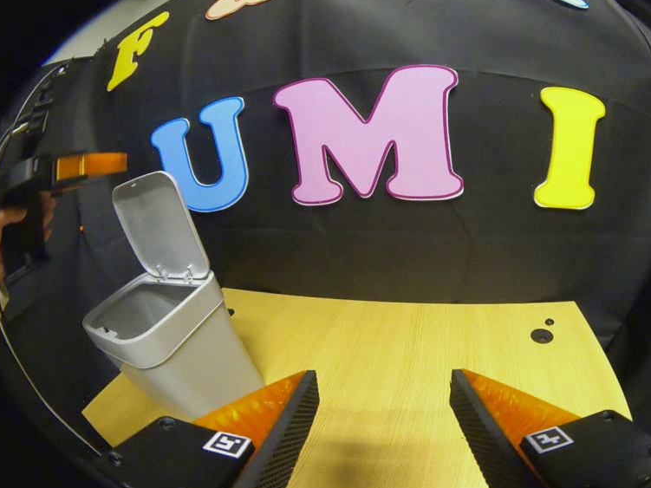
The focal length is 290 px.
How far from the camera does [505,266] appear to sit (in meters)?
0.58

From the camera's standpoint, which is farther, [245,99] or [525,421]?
[245,99]

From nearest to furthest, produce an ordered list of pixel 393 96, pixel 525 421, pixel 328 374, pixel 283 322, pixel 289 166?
1. pixel 525 421
2. pixel 393 96
3. pixel 328 374
4. pixel 289 166
5. pixel 283 322

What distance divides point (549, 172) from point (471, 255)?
0.966ft

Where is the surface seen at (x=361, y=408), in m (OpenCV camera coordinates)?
(0.055, 0.355, 0.441)

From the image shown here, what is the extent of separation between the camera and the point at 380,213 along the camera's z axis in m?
0.62

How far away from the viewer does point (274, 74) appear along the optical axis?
1.668ft

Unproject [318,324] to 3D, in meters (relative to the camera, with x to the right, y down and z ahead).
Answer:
(-0.023, 0.244, 0.719)

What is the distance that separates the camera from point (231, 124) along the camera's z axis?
22.98 inches

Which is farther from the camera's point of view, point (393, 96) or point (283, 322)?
point (283, 322)

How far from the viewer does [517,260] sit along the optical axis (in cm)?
56.0

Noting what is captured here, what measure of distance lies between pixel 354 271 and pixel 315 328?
0.20 m

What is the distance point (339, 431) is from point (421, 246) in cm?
49.4

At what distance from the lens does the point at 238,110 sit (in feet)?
1.85

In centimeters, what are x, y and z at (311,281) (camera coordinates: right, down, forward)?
(-4.2, 12.2, 80.0)

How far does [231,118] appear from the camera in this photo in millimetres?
575

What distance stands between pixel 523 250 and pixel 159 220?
765 millimetres

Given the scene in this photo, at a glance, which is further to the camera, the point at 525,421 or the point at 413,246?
the point at 413,246

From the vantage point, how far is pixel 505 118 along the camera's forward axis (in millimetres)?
410

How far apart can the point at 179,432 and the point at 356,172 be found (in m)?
0.58

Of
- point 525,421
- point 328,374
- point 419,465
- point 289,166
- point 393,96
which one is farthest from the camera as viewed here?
point 289,166

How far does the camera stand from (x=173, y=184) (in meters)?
0.35

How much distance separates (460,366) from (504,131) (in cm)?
56.9
